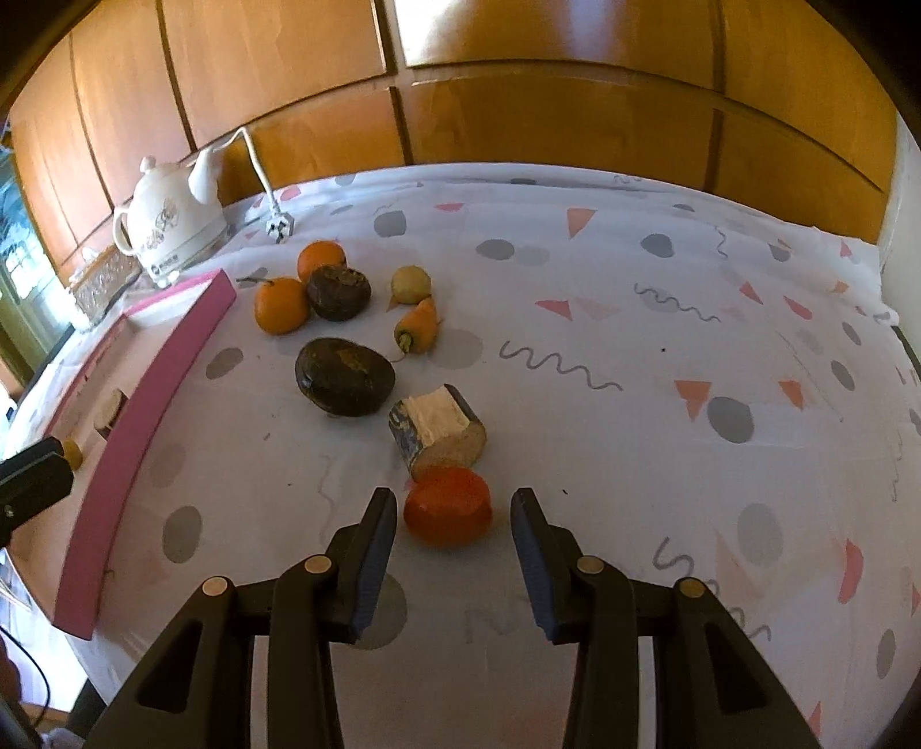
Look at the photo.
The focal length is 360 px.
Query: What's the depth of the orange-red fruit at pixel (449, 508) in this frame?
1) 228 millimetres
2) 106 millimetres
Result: 2) 106 millimetres
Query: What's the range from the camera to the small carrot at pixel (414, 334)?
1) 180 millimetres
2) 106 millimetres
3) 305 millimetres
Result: 1) 180 millimetres
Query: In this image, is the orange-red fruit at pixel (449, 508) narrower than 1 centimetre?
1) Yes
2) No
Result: 2) No
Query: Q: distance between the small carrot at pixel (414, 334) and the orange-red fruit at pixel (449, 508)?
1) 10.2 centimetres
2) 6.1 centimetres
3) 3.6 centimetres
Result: 1) 10.2 centimetres
